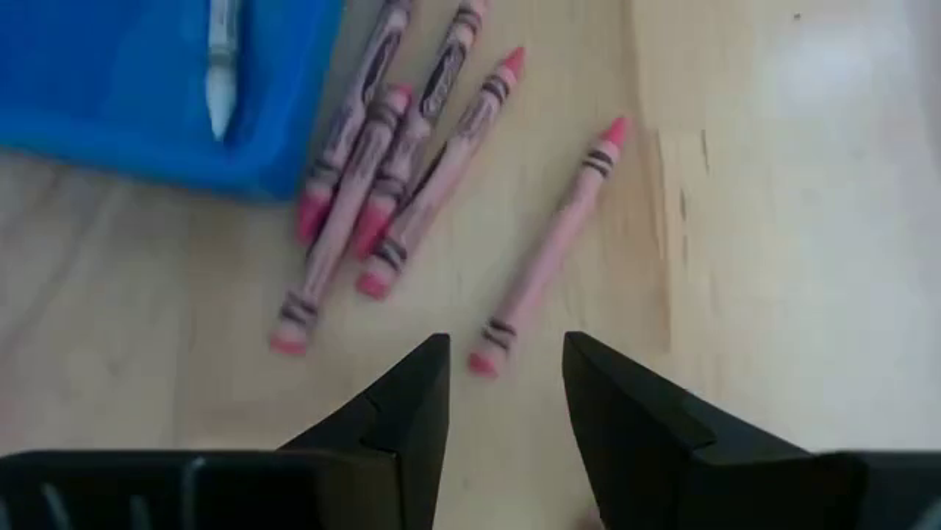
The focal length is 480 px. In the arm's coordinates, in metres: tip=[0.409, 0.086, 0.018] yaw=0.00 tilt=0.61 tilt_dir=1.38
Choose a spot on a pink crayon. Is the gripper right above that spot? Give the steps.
Pink crayon: at (497, 337)
Where the gripper would land: (496, 355)
Offset right in the picture ~ 0.000 m
Offset up in the picture ~ 0.004 m
Picture right, in the arm's axes = (cos(yaw), sin(yaw)) = (cos(0.00), sin(0.00)) = (1.000, 0.000)
Picture up, in the arm's axes = (-sin(yaw), cos(yaw)) = (0.000, 1.000)
Move = offset right * picture right + offset up * picture up = 0.000 * (1.000, 0.000) + 0.004 * (0.000, 1.000) = (0.000, 0.004) m
New position = tip + move = (0.409, 0.086) + (0.000, 0.004) = (0.409, 0.090) m
Length of the move = sqrt(0.000**2 + 0.004**2) = 0.004 m
Lined up (within 0.02 m)? 0.004 < 0.02, so yes
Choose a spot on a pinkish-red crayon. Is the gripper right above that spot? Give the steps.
Pinkish-red crayon: at (397, 178)
Where the gripper would land: (496, 355)
Offset right in the picture ~ -0.028 m
Offset up in the picture ~ 0.048 m
Picture right, in the arm's axes = (cos(yaw), sin(yaw)) = (cos(0.00), sin(0.00)) = (1.000, 0.000)
Picture up, in the arm's axes = (-sin(yaw), cos(yaw)) = (0.000, 1.000)
Move = offset right * picture right + offset up * picture up = -0.028 * (1.000, 0.000) + 0.048 * (0.000, 1.000) = (-0.028, 0.048) m
New position = tip + move = (0.409, 0.086) + (-0.028, 0.048) = (0.381, 0.134) m
Length of the move = sqrt((-0.028)**2 + 0.048**2) = 0.056 m
Lined up (within 0.02 m)? 0.056 >= 0.02, so no
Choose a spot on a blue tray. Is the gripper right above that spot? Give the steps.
Blue tray: at (103, 58)
Where the gripper would land: (496, 355)
Offset right in the picture ~ -0.114 m
Offset up in the picture ~ 0.082 m
Picture right, in the arm's axes = (cos(yaw), sin(yaw)) = (cos(0.00), sin(0.00)) = (1.000, 0.000)
Picture up, in the arm's axes = (-sin(yaw), cos(yaw)) = (0.000, 1.000)
Move = offset right * picture right + offset up * picture up = -0.114 * (1.000, 0.000) + 0.082 * (0.000, 1.000) = (-0.114, 0.082) m
New position = tip + move = (0.409, 0.086) + (-0.114, 0.082) = (0.295, 0.168) m
Length of the move = sqrt((-0.114)**2 + 0.082**2) = 0.140 m
Lined up (within 0.02 m)? 0.140 >= 0.02, so no
